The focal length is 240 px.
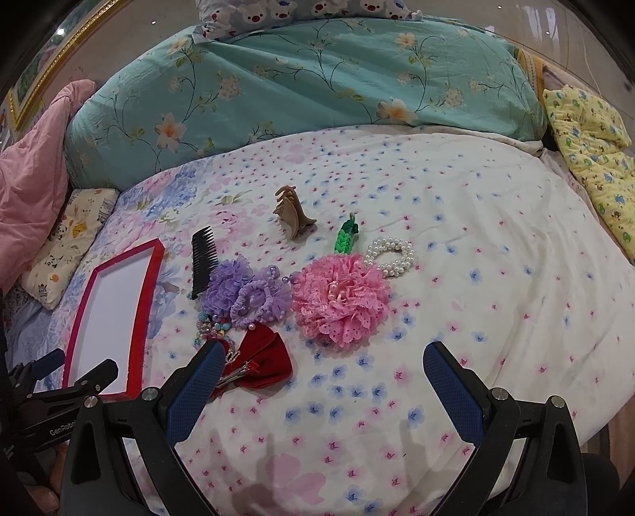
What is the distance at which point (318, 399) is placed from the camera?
0.612 feet

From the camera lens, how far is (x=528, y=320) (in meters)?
0.173

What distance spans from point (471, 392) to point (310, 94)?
0.589 metres

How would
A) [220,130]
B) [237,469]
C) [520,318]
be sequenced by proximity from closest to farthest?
1. [237,469]
2. [520,318]
3. [220,130]

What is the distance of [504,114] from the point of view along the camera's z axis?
0.434 m

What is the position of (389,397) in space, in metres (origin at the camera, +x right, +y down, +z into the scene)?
(0.054, 0.101, 0.173)

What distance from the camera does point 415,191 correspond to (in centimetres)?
34.3

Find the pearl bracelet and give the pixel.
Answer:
(391, 254)

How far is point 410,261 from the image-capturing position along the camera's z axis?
10.22 inches

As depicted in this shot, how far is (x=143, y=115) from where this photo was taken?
39.9 centimetres

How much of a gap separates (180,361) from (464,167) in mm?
559

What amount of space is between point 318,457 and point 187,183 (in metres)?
0.605

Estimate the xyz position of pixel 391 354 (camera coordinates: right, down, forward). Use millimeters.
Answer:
(59, 71, 198)

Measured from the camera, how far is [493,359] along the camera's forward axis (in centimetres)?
16.4

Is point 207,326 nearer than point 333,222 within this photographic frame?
Yes

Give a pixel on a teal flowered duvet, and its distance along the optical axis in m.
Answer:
(318, 87), 0.431 m

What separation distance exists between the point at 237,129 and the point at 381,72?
0.373 metres

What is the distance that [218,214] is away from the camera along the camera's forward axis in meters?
0.426

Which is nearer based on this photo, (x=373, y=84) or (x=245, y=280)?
(x=245, y=280)
